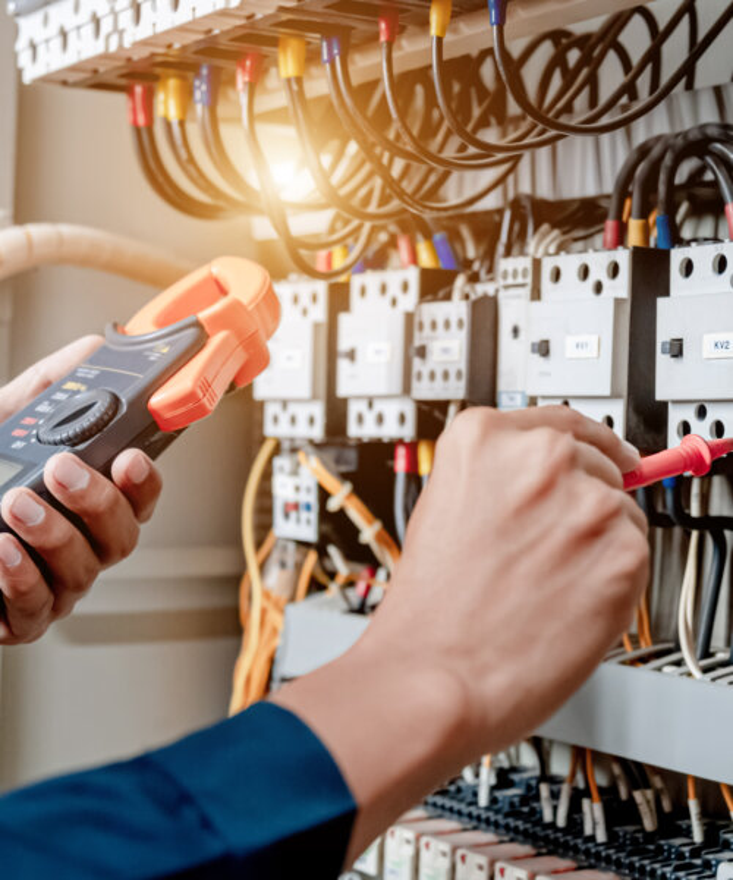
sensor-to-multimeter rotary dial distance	64.3 cm.
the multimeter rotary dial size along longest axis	3.3 cm.
